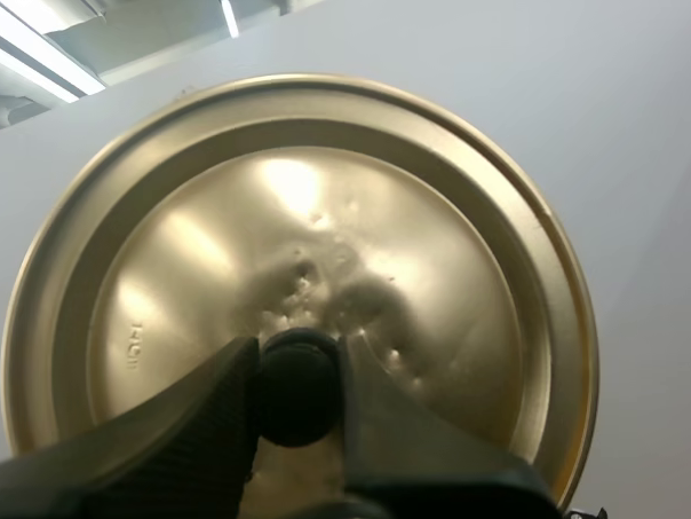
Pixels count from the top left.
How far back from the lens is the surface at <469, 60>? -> roughly 19.1 in
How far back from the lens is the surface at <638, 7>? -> roughly 19.7 in
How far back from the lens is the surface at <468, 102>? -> roughly 19.1 in
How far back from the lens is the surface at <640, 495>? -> roughly 21.0 in
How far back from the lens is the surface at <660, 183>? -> roughly 20.2 in
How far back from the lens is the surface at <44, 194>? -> roughly 17.6 in
